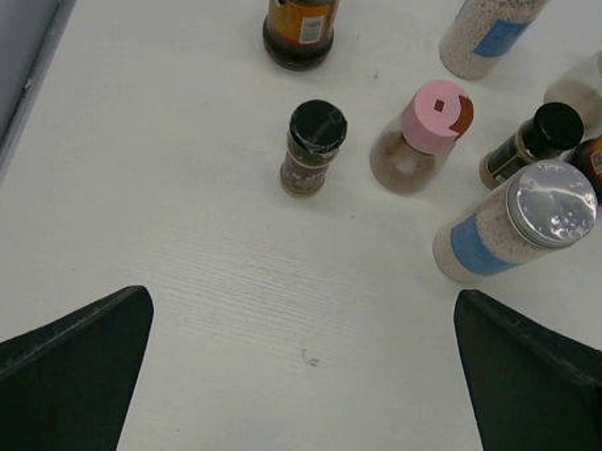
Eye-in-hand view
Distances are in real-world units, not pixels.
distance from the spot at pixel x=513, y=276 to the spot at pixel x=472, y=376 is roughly 36 cm
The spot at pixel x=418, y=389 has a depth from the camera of 42 cm.
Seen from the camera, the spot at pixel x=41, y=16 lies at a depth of 50 cm.
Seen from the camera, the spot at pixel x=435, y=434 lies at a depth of 41 cm.
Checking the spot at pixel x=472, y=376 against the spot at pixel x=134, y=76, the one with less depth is the spot at pixel x=472, y=376.
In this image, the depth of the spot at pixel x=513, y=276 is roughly 45 cm.
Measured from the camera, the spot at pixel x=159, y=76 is 47 cm away.
